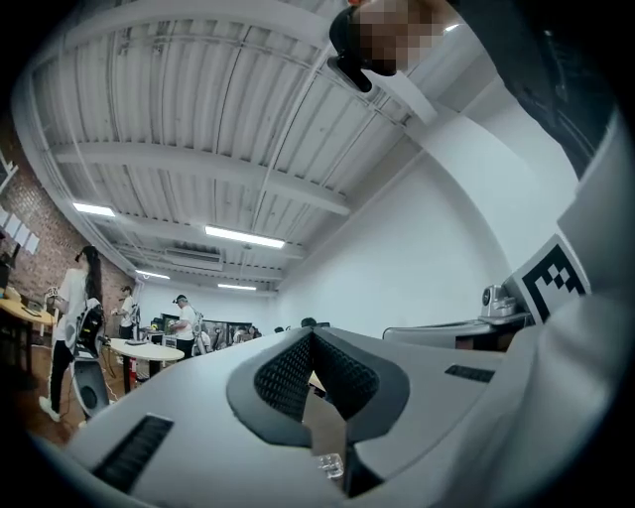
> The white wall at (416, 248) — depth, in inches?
59.3 in
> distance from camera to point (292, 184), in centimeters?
193.5 cm
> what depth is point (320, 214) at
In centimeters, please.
286.2 cm
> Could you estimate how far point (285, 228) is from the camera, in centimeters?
315.5 cm
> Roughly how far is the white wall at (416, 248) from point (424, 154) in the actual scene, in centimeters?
118.9 cm
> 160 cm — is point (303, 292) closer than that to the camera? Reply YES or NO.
NO
